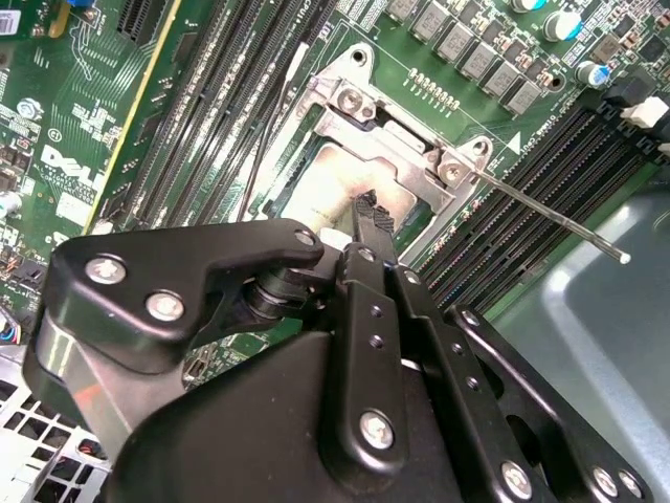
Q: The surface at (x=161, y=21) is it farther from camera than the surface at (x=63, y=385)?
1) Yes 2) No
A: 1) Yes
